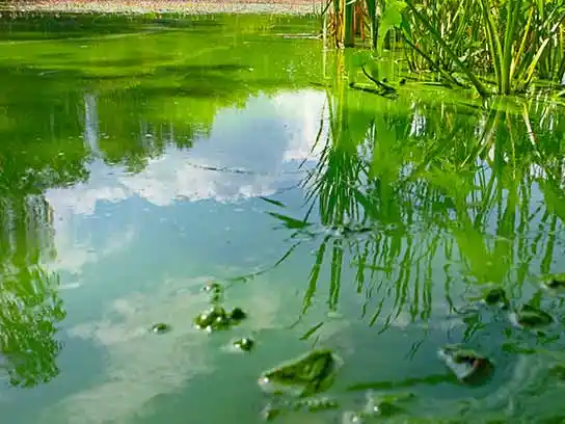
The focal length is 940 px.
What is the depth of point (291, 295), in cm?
154.8
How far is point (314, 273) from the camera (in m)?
1.61
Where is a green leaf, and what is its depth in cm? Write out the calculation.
Position in the image: (391, 20)
Edges: (377, 46), (400, 1)
Apparent size = √((400 - 377)² + (46 - 1)²) = 51 px
True size ≈ 14.0 cm
Depth = focal length · true size / apparent size = 940 · 14.0 / 51 = 258.0 cm
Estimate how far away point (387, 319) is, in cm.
149.1
